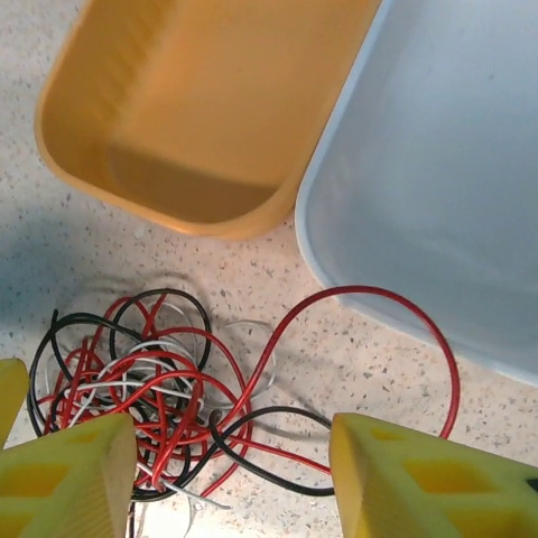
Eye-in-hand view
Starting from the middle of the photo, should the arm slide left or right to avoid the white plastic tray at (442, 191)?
left

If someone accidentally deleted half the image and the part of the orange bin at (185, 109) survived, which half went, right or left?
right

